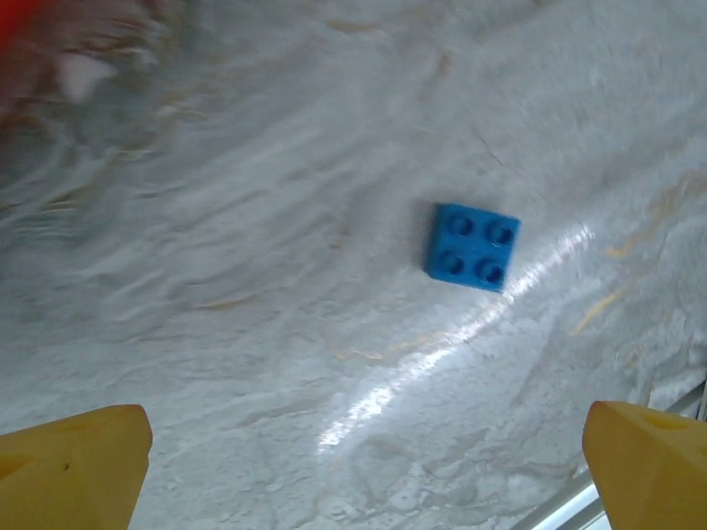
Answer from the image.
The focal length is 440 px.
the spot at pixel [137, 477] camera depth: 9.0 centimetres
true distance the spot at pixel [137, 477] to the spot at pixel [76, 347]: 13.5 centimetres
the spot at pixel [657, 298] z distance from camera: 20.4 centimetres
the spot at pixel [473, 282] ↔ the spot at pixel [657, 298] distance: 9.8 centimetres
estimated 3D distance, the spot at pixel [574, 93] to the spot at pixel [52, 263]: 24.3 centimetres
depth to the spot at pixel [141, 384]: 20.0 centimetres
the spot at pixel [473, 282] camera distance: 17.9 centimetres
